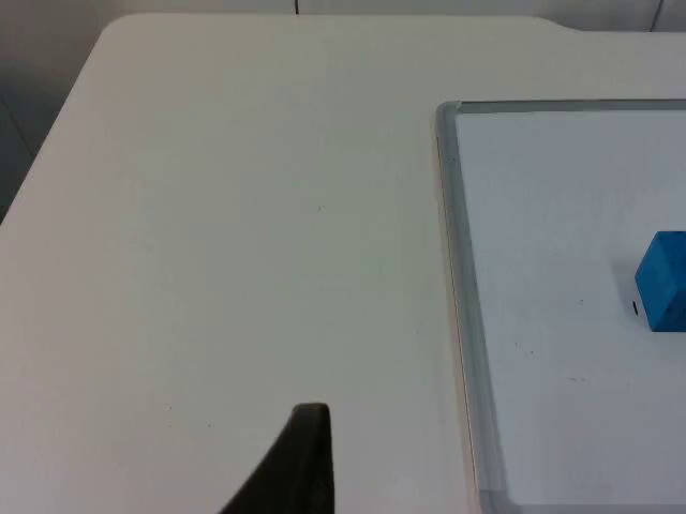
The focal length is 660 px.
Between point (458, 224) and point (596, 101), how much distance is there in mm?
207

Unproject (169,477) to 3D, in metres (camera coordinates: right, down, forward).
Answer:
(-0.103, 0.121, 0.383)

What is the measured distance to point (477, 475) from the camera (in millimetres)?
382

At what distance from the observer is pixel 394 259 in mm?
491

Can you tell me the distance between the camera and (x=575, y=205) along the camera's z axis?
0.521m

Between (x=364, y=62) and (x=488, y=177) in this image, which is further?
(x=364, y=62)

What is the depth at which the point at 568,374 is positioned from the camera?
42.3 centimetres

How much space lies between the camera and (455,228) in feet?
1.669

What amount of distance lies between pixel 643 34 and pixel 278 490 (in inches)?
28.84

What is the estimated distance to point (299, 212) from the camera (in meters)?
0.523

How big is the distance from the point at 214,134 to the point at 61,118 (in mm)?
145

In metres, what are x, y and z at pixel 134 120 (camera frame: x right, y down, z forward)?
(-0.193, -0.135, 0.602)

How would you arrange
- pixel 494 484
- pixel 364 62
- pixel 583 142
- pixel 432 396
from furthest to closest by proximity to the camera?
1. pixel 364 62
2. pixel 583 142
3. pixel 432 396
4. pixel 494 484

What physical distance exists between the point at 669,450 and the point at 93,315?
37.8 cm

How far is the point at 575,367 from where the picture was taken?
0.425 metres

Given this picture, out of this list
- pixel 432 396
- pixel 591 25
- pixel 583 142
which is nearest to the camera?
pixel 432 396

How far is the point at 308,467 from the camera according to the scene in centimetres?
9.6

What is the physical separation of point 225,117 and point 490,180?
24.7cm

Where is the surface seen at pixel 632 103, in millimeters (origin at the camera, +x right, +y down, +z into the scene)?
(260, -150, 604)

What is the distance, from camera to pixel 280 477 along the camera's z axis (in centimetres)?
9.3

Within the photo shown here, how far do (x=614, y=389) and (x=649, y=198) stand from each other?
7.26 inches

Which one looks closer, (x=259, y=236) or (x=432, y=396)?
(x=432, y=396)

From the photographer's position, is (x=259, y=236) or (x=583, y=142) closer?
(x=259, y=236)
